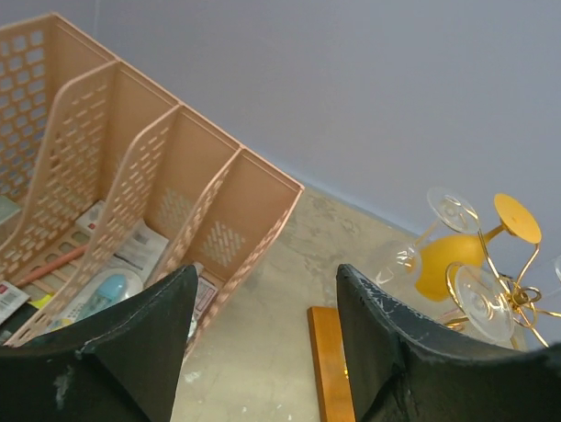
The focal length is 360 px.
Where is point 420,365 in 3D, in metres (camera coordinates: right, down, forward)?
(0.024, 0.026, 0.060)

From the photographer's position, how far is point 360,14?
571mm

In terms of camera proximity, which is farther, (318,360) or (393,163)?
(393,163)

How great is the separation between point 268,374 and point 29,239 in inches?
14.75

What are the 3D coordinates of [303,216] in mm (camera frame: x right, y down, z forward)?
(49, 12, 764)

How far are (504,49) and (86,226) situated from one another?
716 millimetres

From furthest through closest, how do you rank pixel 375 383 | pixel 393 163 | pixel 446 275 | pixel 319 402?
pixel 393 163, pixel 319 402, pixel 446 275, pixel 375 383

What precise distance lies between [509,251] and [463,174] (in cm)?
33.3

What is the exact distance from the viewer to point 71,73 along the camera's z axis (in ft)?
1.301

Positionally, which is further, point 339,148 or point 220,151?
point 339,148

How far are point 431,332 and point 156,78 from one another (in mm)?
750

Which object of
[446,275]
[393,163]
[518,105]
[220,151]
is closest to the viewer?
[446,275]

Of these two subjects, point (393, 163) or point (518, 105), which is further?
point (393, 163)

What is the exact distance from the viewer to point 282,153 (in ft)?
2.644

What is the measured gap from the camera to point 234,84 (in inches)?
27.40

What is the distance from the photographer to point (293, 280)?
0.660 meters

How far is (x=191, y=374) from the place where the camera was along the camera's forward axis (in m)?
0.494

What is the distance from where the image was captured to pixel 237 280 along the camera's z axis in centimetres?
42.6

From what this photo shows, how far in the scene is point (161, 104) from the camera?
389 mm

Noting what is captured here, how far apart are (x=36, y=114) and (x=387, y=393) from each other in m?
0.492

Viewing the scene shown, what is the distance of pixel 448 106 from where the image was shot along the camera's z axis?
2.186 ft

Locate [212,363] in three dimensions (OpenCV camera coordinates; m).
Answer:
(-0.098, 0.220, 0.514)

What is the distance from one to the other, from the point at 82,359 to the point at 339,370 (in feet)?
1.889
